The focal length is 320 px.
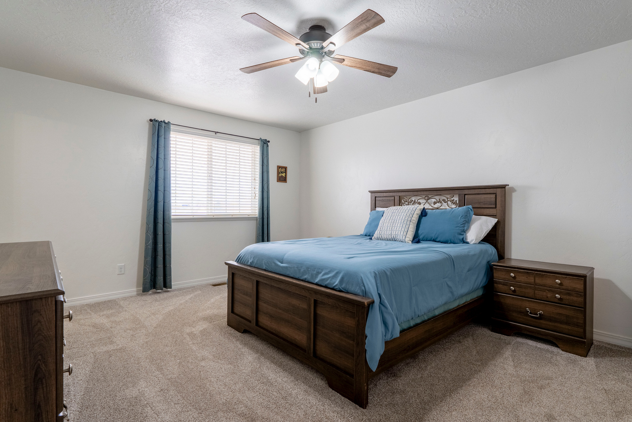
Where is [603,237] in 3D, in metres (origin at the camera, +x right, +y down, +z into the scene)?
(2.39, 0.22, 2.66)

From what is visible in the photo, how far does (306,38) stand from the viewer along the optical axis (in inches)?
91.9

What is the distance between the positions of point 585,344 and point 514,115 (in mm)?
2082

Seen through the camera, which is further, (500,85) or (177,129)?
(177,129)

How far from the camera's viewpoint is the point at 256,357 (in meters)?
2.32

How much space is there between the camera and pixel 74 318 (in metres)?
3.09

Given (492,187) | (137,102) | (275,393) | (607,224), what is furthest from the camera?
(137,102)

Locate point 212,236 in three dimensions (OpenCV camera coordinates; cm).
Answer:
(-148, 36, 461)

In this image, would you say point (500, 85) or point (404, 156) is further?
point (404, 156)

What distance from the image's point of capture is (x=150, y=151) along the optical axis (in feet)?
13.2

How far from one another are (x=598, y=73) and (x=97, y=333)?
4731mm

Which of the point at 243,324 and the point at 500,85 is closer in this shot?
the point at 243,324

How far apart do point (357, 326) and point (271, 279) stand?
876 mm

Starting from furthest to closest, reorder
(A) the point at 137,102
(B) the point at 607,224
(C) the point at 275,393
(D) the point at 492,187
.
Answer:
(A) the point at 137,102, (D) the point at 492,187, (B) the point at 607,224, (C) the point at 275,393

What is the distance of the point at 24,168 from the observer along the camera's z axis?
10.6 ft

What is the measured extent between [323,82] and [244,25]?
0.70m

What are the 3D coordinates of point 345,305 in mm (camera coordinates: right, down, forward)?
(172, 542, 1847)

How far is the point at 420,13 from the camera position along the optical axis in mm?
2199

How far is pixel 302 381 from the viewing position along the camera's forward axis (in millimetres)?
2005

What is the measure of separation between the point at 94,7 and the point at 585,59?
3.84m

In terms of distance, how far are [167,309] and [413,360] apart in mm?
2473

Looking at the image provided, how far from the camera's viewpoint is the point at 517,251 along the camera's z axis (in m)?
3.16

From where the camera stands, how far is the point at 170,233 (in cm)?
401
